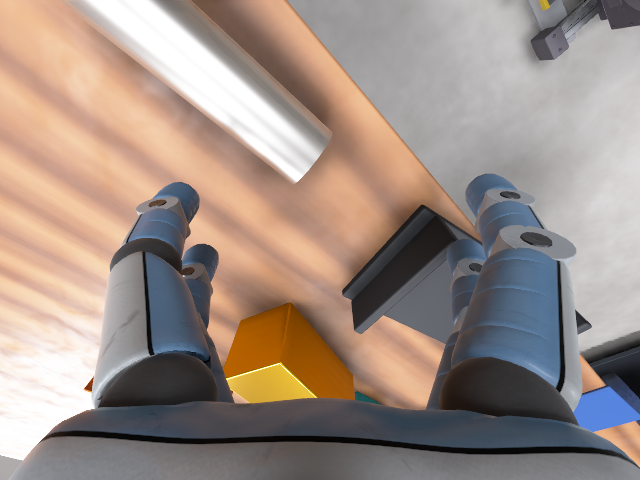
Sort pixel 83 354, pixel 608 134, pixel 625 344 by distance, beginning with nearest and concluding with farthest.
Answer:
pixel 83 354 → pixel 608 134 → pixel 625 344

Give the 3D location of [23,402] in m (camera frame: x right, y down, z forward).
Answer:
(-0.429, 0.235, 0.364)

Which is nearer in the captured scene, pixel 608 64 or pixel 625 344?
pixel 608 64

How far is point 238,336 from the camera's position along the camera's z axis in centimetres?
23.0

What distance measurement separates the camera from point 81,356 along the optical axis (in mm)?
293

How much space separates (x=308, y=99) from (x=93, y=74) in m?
0.119

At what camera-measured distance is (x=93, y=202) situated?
0.597ft

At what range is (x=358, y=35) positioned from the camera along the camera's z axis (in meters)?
0.732

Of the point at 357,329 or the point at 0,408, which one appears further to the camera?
the point at 0,408

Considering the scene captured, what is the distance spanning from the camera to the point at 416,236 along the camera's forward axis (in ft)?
0.581

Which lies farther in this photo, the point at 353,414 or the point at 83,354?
the point at 83,354

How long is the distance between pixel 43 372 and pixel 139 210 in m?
0.393

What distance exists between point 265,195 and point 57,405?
1.571 feet

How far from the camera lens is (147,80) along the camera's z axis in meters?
0.139

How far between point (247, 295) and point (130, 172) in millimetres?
129

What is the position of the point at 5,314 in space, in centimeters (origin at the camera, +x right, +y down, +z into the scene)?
(-31.9, 7.6, 25.5)

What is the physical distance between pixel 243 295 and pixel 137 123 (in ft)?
0.492

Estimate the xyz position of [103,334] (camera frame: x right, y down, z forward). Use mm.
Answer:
(-45, 20, 52)

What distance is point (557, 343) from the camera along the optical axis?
0.044 m

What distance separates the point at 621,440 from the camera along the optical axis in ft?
1.241

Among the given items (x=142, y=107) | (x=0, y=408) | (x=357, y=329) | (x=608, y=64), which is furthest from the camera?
(x=608, y=64)

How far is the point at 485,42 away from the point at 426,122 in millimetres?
246

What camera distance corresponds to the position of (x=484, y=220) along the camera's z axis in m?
0.093
